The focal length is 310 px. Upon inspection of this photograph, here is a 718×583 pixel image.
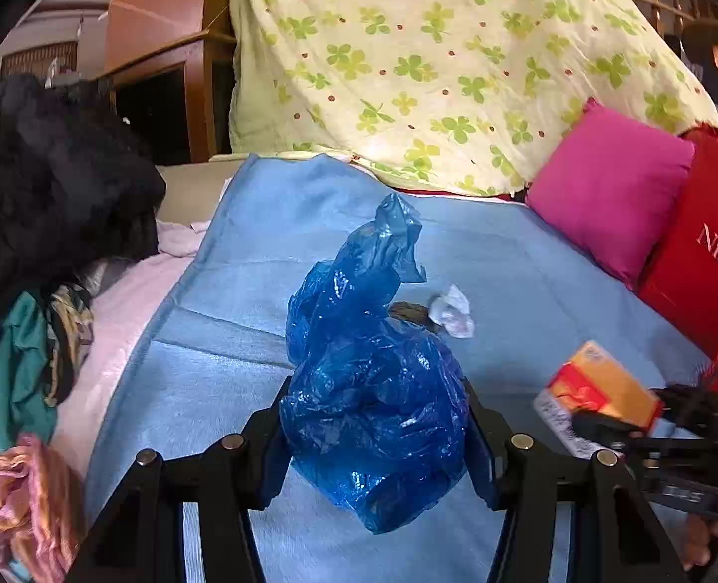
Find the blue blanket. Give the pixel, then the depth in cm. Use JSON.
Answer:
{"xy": [255, 341], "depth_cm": 29.3}

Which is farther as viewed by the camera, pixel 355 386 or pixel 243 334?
pixel 243 334

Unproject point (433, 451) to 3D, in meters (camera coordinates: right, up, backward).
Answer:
(0.020, -0.044, -0.074)

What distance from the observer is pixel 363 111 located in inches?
28.11

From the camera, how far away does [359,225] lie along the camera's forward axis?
50.7 centimetres

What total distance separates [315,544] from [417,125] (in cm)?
91.5

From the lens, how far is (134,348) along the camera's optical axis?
26.8 centimetres

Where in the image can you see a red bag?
[712,272]

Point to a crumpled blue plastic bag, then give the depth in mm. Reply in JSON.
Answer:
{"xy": [374, 401], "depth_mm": 76}

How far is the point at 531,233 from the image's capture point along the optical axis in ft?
1.727

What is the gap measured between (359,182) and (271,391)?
449 millimetres

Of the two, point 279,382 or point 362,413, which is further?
point 279,382

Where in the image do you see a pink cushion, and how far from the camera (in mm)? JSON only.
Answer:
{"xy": [608, 192], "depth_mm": 403}

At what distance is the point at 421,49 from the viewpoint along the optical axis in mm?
689

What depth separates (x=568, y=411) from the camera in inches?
5.76

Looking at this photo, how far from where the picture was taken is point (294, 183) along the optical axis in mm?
521

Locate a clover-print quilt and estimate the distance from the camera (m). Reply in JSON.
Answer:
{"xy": [449, 73], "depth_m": 0.724}

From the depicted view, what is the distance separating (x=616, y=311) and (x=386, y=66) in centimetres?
84.2

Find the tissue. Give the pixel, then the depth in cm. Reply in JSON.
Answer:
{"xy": [451, 312], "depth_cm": 28.9}

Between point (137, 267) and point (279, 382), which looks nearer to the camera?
point (279, 382)

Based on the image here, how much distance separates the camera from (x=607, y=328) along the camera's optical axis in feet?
0.995

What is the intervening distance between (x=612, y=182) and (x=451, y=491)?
22.76 inches

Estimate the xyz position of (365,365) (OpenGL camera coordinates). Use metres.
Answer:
(0.002, -0.020, -0.080)
